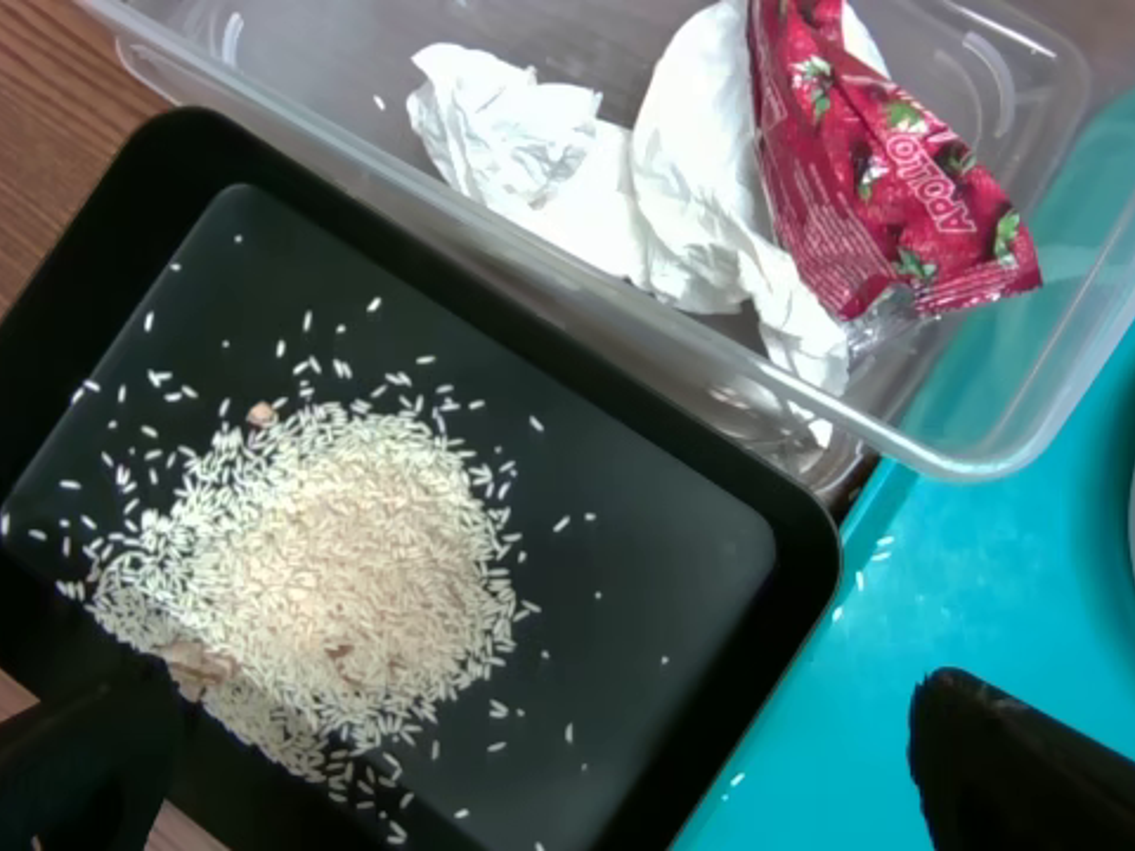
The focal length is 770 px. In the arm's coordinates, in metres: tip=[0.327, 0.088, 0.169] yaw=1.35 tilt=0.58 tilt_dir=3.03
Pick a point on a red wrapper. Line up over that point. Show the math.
Red wrapper: at (894, 216)
Spot straight below the gripper: (580, 585)
Error right in the image ≈ 0.087 m
Error up in the image ≈ 0.106 m
Image right, in the arm's axes = (cos(yaw), sin(yaw)) = (cos(1.35), sin(1.35)) = (0.219, 0.976)
Image up, in the arm's axes = (-sin(yaw), cos(yaw)) = (-0.976, 0.219)
Move = error right · image right + error up · image up = 0.087 · (0.219, 0.976) + 0.106 · (-0.976, 0.219) = (-0.084, 0.108) m
Goal = tip + move = (0.327, 0.088) + (-0.084, 0.108) = (0.243, 0.196) m
Distance to move = √((-0.084)² + 0.108²) = 0.137 m
Lined up already (within 0.02 m)? 0.137 ≥ 0.02, so no
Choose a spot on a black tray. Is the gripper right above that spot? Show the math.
Black tray: at (197, 166)
Spot straight below the gripper: (580, 585)
Error right in the image ≈ -0.140 m
Error up in the image ≈ 0.149 m
Image right, in the arm's axes = (cos(yaw), sin(yaw)) = (cos(1.35), sin(1.35)) = (0.219, 0.976)
Image up, in the arm's axes = (-sin(yaw), cos(yaw)) = (-0.976, 0.219)
Move = error right · image right + error up · image up = -0.140 · (0.219, 0.976) + 0.149 · (-0.976, 0.219) = (-0.176, -0.104) m
Goal = tip + move = (0.327, 0.088) + (-0.176, -0.104) = (0.151, -0.016) m
Distance to move = √((-0.176)² + (-0.104)²) = 0.204 m
Lined up (within 0.02 m)? 0.204 ≥ 0.02, so no
